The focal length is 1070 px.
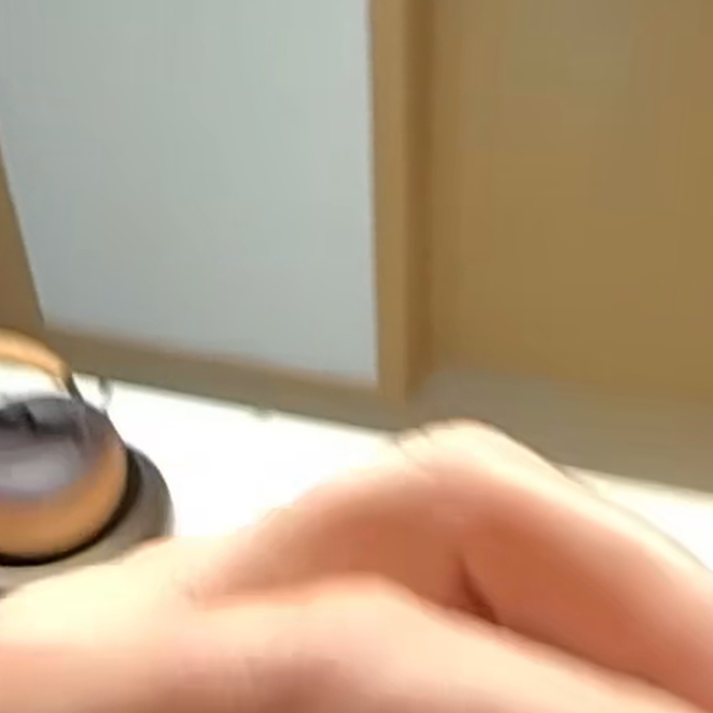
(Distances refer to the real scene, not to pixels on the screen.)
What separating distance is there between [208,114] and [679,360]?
3.454 feet

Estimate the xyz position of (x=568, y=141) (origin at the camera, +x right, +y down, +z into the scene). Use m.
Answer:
(0.391, -0.400, 2.007)

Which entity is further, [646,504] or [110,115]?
[110,115]

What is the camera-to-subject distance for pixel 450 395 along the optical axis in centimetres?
226.5

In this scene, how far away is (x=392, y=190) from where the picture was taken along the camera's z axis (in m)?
1.910

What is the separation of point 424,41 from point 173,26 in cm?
50.2

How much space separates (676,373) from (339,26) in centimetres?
93.9

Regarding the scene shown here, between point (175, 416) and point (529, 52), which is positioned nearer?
point (175, 416)

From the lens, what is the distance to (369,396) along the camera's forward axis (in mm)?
2279

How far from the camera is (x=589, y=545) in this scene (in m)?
0.104

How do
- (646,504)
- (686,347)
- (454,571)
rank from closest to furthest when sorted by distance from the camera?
(454,571) → (646,504) → (686,347)

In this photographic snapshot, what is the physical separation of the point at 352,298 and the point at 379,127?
46.4cm

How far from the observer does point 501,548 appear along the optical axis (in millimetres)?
105

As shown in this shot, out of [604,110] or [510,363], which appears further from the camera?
[510,363]

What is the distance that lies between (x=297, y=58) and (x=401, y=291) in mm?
504

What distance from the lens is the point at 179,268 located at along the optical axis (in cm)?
229.1

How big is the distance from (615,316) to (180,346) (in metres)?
0.923

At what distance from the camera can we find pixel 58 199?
2.223 metres

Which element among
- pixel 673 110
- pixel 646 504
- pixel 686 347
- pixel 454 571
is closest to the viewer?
pixel 454 571

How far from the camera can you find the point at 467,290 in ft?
7.154

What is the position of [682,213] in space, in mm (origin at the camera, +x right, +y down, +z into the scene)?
(594, -264, 2006)

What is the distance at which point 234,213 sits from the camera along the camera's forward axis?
2230 millimetres

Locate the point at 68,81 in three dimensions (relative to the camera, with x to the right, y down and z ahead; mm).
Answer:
(-582, -556, 2096)
